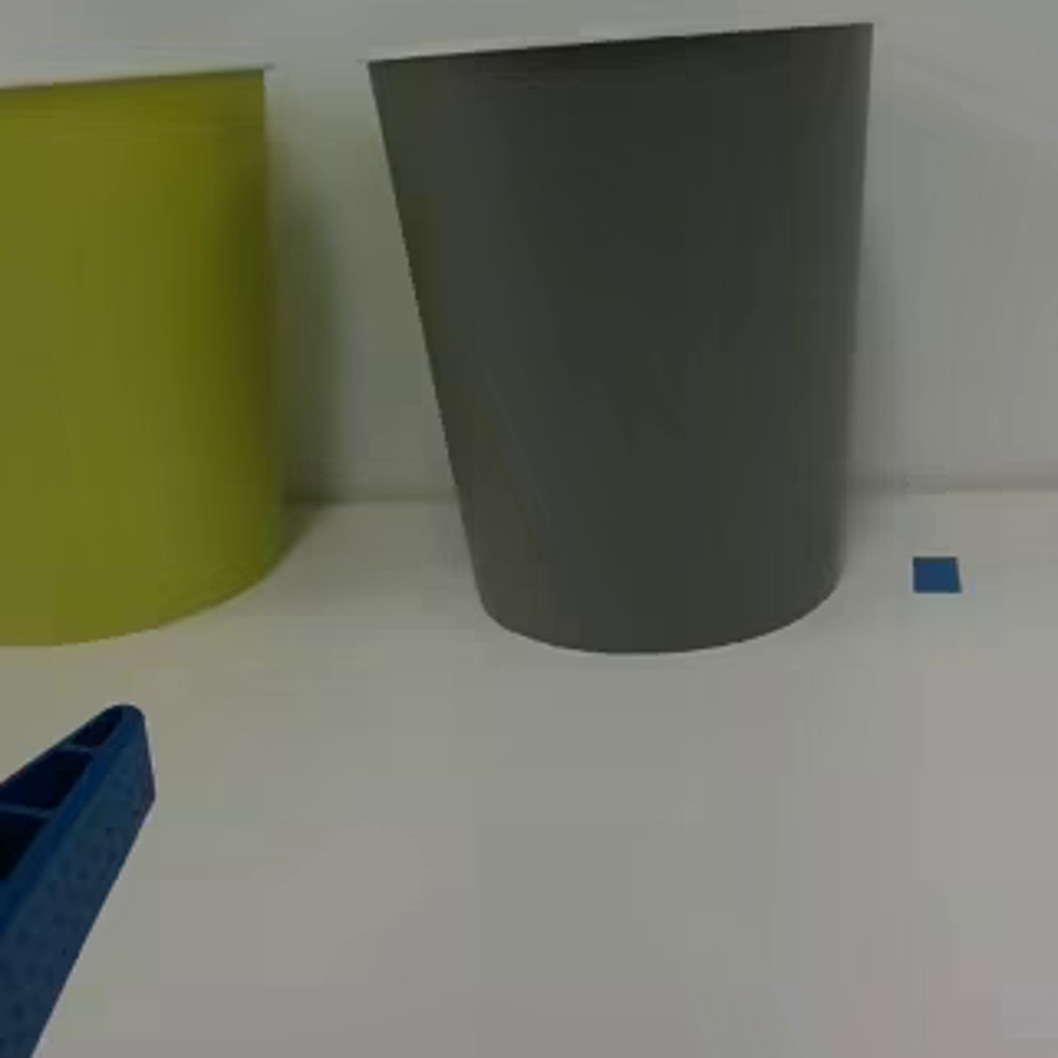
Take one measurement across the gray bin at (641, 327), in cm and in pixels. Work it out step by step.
Real size ≈ 16.2 cm
Opposite edges: (433, 361), (851, 331)
Apparent size = √((851 - 433)² + (361 - 331)²) = 419 px
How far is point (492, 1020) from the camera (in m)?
0.308
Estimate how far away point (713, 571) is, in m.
0.486
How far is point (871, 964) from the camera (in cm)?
31.8
